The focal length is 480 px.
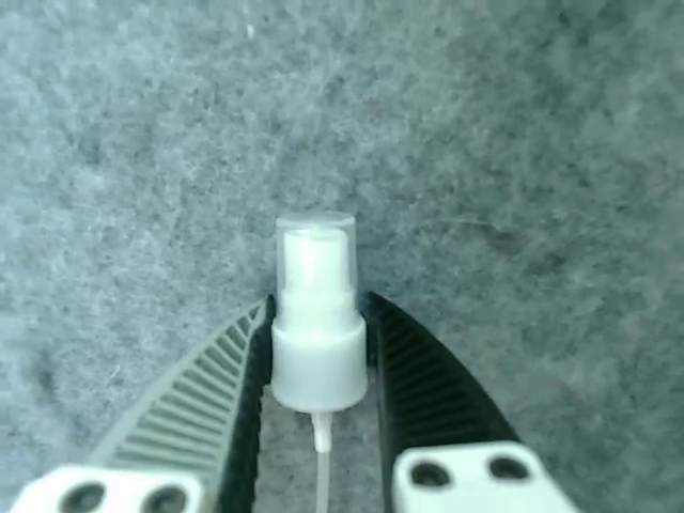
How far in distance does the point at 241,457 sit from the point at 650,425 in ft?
0.38

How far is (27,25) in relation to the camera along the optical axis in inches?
3.88

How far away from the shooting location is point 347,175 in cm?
10.7

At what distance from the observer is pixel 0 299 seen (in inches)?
4.71

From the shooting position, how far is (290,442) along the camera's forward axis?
0.14m

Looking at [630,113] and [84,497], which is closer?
[84,497]

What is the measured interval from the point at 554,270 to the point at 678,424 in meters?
0.06

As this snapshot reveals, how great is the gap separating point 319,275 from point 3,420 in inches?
3.96

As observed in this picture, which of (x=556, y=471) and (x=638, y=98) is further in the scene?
(x=556, y=471)

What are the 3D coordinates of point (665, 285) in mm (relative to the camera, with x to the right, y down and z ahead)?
(81, 6, 120)

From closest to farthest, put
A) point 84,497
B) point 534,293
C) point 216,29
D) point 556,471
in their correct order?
point 84,497
point 216,29
point 534,293
point 556,471

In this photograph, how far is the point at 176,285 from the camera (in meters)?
0.12

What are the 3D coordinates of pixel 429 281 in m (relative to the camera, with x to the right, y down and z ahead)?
(0.022, 0.005, 0.118)

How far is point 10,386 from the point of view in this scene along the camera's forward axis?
12.9cm

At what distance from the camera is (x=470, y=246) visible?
0.377 ft

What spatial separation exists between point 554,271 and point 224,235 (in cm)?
8.1

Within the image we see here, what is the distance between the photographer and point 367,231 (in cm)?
11.3

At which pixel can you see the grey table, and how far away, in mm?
[514,128], 105 mm
